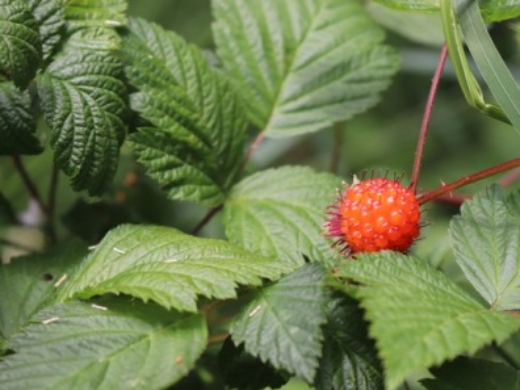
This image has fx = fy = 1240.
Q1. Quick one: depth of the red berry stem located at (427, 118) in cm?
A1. 27.9

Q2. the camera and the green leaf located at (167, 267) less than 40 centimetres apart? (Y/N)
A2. Y

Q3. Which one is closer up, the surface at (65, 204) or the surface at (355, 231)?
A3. surface at (355, 231)

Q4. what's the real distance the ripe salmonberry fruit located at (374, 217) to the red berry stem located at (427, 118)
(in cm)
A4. 3.1

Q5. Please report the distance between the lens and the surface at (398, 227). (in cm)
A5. 26.2

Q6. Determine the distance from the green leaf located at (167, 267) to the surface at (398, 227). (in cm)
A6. 4.9

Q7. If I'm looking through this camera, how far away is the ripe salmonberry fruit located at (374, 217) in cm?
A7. 26.1

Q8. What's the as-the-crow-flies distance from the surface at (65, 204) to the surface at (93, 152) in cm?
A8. 7.9

